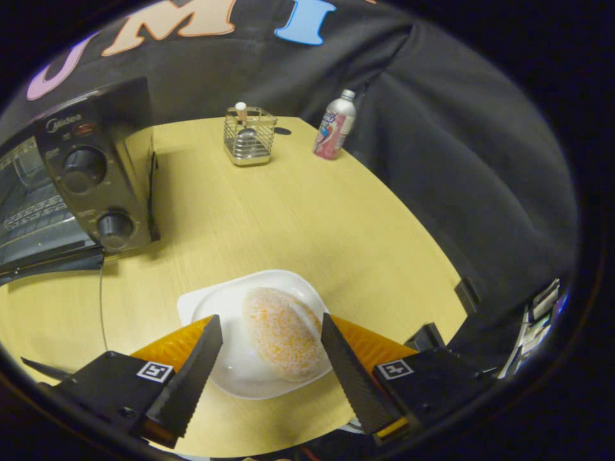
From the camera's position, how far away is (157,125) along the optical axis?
40.0 cm

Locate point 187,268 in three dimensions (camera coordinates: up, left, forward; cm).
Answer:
(-4.8, 13.1, 20.0)

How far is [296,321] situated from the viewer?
168 mm

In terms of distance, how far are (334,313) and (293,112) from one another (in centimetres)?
71.2

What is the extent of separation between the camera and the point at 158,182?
10.52 inches

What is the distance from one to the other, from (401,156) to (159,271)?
2.657 ft

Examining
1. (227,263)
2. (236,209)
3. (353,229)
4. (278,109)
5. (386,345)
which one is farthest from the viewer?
(278,109)

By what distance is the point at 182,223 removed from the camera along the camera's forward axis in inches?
9.25

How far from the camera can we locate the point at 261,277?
21.1cm

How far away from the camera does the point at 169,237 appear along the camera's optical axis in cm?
21.6

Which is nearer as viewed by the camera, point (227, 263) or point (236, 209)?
point (227, 263)

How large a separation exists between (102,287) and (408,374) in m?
0.283

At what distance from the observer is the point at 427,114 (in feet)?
1.732

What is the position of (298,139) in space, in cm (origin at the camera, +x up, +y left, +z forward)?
(26.9, 1.6, 49.4)

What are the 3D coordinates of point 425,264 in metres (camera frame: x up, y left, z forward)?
(-0.067, -0.214, 0.332)

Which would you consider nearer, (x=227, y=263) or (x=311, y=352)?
(x=311, y=352)

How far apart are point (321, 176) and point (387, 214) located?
15.1cm

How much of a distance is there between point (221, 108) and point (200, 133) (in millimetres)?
178

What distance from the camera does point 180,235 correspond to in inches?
8.80

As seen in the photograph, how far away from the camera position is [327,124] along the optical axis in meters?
0.392

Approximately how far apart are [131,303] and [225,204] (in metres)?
0.196

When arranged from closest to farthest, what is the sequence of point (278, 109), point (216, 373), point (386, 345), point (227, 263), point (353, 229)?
point (386, 345), point (216, 373), point (227, 263), point (353, 229), point (278, 109)

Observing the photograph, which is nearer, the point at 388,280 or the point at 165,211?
the point at 165,211
